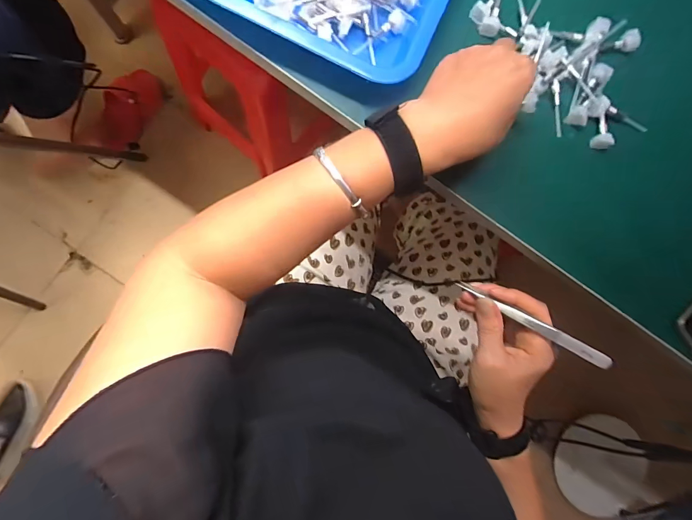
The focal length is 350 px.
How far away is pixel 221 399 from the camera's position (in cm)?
20.7

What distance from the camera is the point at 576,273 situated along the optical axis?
51.8 centimetres

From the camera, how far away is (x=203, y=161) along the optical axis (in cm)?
131.4

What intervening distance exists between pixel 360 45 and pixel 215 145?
108.9cm

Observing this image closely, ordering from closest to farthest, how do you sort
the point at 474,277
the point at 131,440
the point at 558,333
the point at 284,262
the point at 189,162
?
1. the point at 131,440
2. the point at 284,262
3. the point at 558,333
4. the point at 474,277
5. the point at 189,162

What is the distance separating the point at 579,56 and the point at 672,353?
0.317 meters

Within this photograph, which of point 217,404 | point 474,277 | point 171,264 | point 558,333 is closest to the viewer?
point 217,404

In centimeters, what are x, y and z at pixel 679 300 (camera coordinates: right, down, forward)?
(34.4, 4.1, 36.4)

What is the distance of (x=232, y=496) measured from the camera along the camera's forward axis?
7.22 inches

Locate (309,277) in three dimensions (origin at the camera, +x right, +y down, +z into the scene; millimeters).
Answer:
(-55, 26, 531)

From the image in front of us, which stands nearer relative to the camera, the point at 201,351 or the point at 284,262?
the point at 201,351

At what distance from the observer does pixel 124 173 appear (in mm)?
991

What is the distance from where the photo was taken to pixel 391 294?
58.5cm

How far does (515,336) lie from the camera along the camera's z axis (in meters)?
0.330

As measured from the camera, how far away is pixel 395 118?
250mm

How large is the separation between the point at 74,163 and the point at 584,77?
3.727 ft

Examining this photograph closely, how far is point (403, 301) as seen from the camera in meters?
0.571

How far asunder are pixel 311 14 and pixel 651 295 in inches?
18.43

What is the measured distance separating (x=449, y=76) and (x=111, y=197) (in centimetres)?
102.4

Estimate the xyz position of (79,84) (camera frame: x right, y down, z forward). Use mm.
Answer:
(-538, -352, 712)

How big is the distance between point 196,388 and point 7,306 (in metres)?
1.239

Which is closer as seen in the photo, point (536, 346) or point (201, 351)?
point (201, 351)

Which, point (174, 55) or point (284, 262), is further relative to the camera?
point (174, 55)
